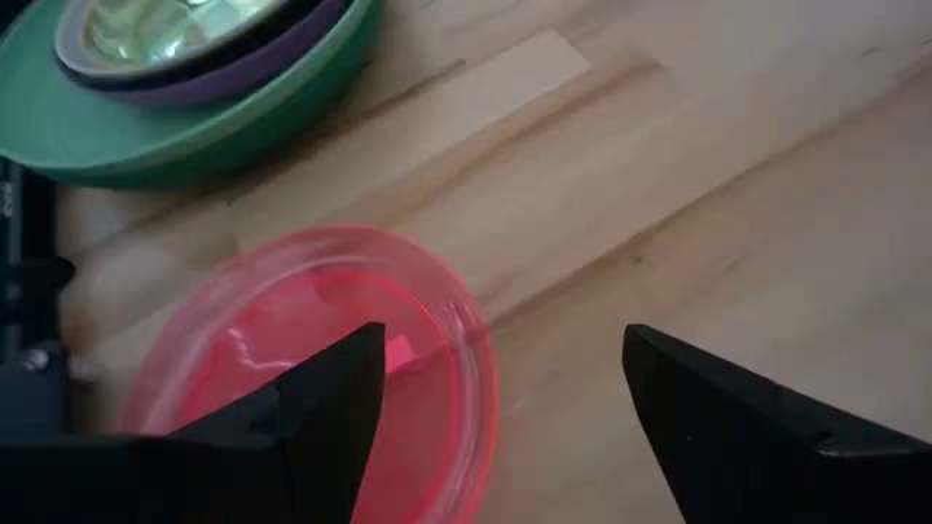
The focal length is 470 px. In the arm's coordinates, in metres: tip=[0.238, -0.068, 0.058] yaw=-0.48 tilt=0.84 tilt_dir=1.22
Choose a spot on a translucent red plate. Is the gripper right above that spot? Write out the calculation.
Translucent red plate: at (324, 312)
Where the gripper would land: (527, 414)
Gap right in the picture: about -0.091 m
Gap up in the picture: about 0.049 m
Picture right, in the arm's axes = (cos(yaw), sin(yaw)) = (cos(-0.48), sin(-0.48)) = (0.887, -0.462)
Picture up, in the arm's axes = (-sin(yaw), cos(yaw)) = (0.462, 0.887)
Move = gap right * picture right + gap up * picture up = -0.091 * (0.887, -0.462) + 0.049 * (0.462, 0.887) = (-0.058, 0.086) m
New position = tip + move = (0.238, -0.068) + (-0.058, 0.086) = (0.180, 0.018) m
Distance to move = sqrt((-0.058)^2 + 0.086^2) = 0.104 m
Lined up (within 0.02 m)? 0.104 >= 0.02, so no
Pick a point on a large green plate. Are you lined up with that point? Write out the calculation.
Large green plate: at (191, 131)
Where the gripper would land: (527, 414)
Gap right in the picture: about -0.142 m
Gap up in the picture: about 0.119 m
Picture right, in the arm's axes = (cos(yaw), sin(yaw)) = (cos(-0.48), sin(-0.48)) = (0.887, -0.462)
Picture up, in the arm's axes = (-sin(yaw), cos(yaw)) = (0.462, 0.887)
Move = gap right * picture right + gap up * picture up = -0.142 * (0.887, -0.462) + 0.119 * (0.462, 0.887) = (-0.071, 0.171) m
New position = tip + move = (0.238, -0.068) + (-0.071, 0.171) = (0.167, 0.103) m
Distance to move = sqrt((-0.071)^2 + 0.171^2) = 0.185 m
Lined up (within 0.02 m)? 0.185 >= 0.02, so no
